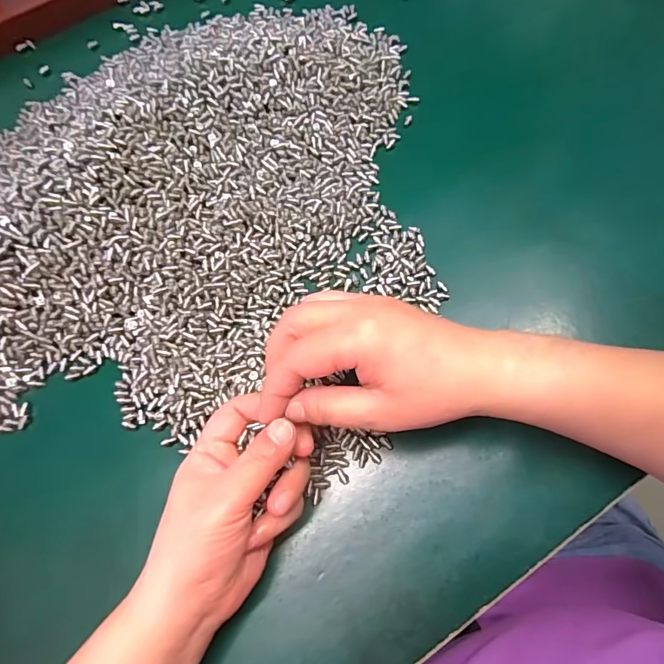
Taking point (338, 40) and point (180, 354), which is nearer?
point (180, 354)

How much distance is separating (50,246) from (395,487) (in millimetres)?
294

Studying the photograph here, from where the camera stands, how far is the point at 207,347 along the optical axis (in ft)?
1.061

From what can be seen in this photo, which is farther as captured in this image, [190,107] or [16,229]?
[190,107]

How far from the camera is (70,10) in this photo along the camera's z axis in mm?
467

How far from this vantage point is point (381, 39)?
0.416 metres

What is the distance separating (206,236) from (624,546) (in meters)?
0.474

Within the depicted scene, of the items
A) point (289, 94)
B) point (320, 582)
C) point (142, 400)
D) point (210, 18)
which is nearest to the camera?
point (320, 582)

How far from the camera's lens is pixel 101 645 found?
22.2cm

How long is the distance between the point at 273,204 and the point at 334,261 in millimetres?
71

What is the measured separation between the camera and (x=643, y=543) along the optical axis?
410 mm

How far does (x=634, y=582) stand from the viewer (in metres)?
0.368

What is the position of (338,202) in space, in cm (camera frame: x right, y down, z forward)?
(0.7, -10.2, 35.2)

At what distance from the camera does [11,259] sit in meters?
0.339

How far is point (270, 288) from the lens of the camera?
33.8cm

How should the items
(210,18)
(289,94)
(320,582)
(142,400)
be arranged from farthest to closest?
1. (210,18)
2. (289,94)
3. (142,400)
4. (320,582)

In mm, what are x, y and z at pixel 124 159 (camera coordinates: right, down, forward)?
(-155, -131, 358)

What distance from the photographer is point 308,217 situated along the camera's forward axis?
1.145ft

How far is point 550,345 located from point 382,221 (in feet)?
0.558

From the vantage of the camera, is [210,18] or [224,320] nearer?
[224,320]

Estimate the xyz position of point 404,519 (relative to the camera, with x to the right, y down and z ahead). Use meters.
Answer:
(0.047, 0.118, 0.274)

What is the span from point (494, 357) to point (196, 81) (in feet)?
1.096

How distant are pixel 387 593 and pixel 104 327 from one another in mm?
266
